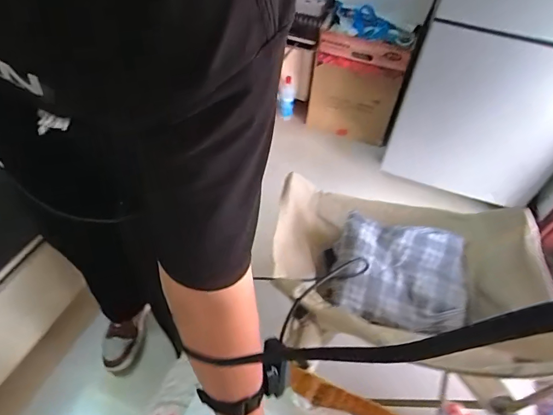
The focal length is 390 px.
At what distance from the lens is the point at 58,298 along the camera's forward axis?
3.664ft

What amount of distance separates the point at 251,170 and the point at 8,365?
1.146 m

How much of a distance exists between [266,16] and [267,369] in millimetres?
380

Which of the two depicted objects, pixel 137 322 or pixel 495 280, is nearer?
pixel 495 280

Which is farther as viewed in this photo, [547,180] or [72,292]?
[547,180]

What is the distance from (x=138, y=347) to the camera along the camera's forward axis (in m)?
1.143

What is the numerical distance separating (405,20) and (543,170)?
753 millimetres

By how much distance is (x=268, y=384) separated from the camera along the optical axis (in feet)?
1.485

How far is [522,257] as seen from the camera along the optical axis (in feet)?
3.105

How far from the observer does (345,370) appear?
3.515 ft

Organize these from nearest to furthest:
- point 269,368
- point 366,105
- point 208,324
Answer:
point 208,324
point 269,368
point 366,105

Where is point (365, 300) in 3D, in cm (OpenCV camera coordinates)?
(19.2, 20.0, 84.6)

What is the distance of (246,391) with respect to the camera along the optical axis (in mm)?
409

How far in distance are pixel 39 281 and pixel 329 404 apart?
80.9 cm

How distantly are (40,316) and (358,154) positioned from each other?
1.420m

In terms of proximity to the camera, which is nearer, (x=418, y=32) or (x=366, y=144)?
(x=418, y=32)

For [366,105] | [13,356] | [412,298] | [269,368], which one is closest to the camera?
[269,368]

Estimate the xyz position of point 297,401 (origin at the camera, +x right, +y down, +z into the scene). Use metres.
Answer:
(0.036, 0.334, 0.671)

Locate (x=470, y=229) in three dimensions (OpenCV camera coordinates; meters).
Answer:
(0.527, 0.060, 1.070)

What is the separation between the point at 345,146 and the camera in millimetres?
1893

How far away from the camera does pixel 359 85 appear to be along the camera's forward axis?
1.551m

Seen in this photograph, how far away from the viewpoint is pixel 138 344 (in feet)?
3.739

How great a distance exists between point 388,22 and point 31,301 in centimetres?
149.9
